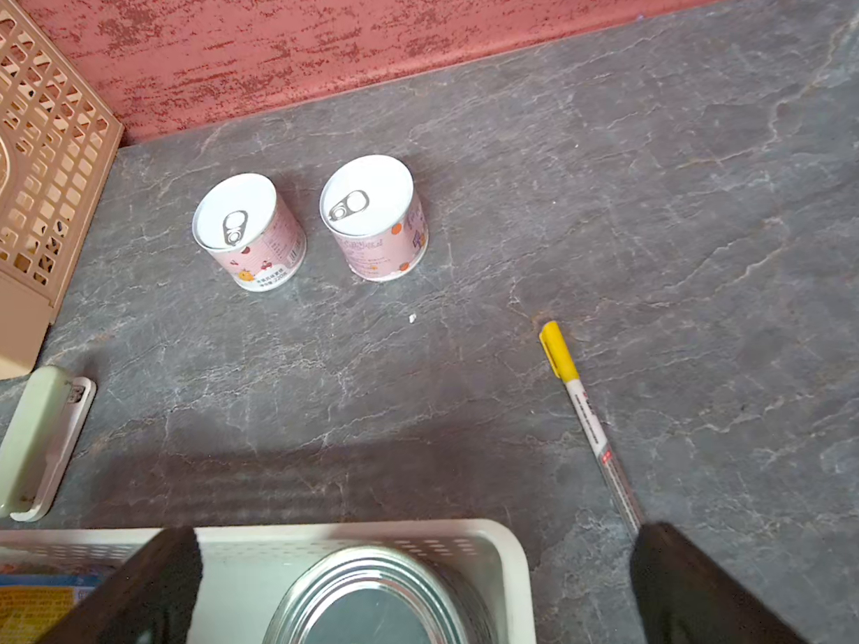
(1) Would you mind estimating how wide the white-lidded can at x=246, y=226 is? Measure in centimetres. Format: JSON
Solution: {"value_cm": 9.6}
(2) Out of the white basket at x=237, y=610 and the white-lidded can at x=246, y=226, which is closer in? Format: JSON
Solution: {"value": "white basket"}
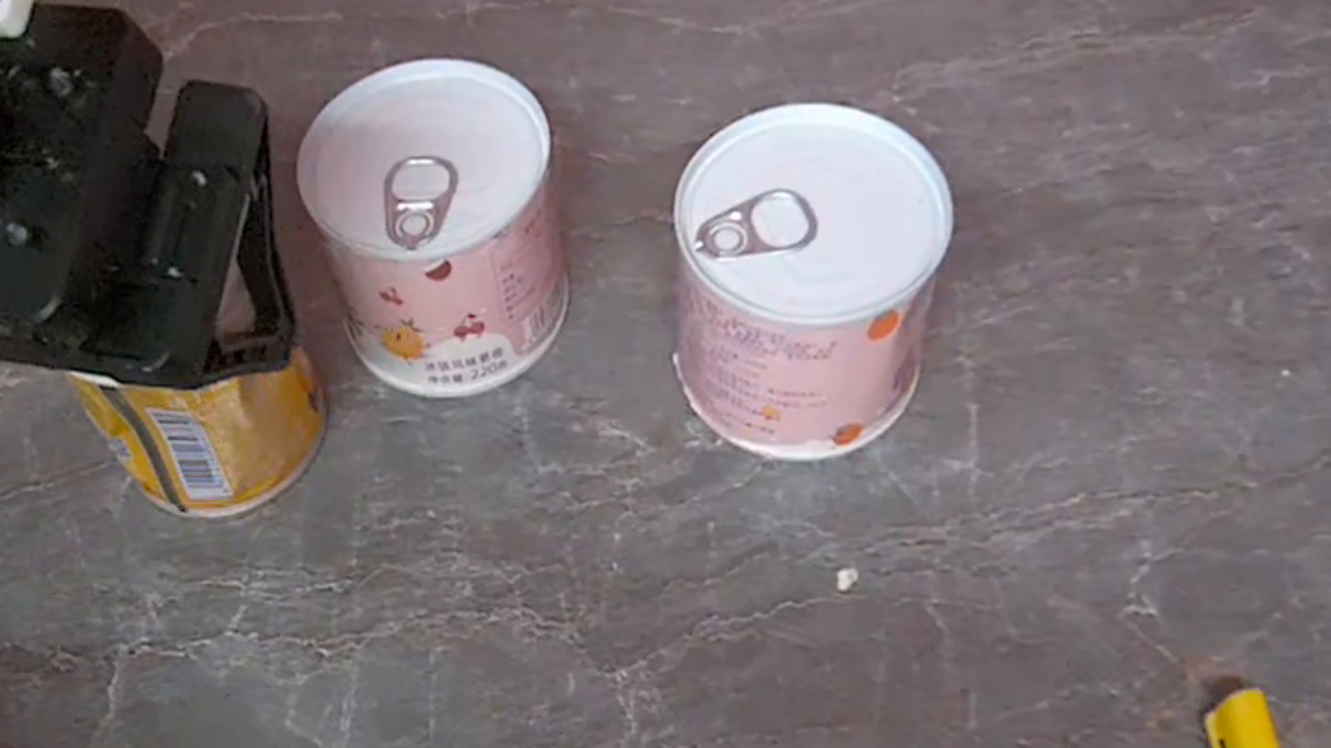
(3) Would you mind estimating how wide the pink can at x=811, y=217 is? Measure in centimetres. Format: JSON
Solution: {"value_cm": 6.6}
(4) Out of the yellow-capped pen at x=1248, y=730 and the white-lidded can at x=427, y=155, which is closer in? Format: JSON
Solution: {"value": "yellow-capped pen"}
